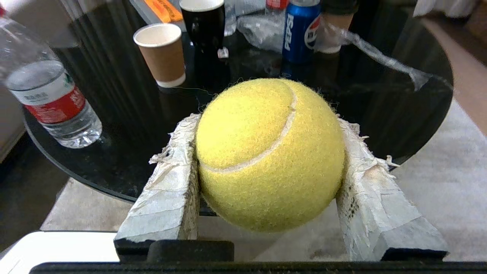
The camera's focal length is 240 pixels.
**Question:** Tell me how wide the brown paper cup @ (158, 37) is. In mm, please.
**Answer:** Somewhere near 67 mm.

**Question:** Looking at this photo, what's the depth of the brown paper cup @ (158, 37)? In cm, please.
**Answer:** About 45.9 cm.

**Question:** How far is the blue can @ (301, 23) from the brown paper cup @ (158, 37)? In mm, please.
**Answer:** Best guess: 271 mm.

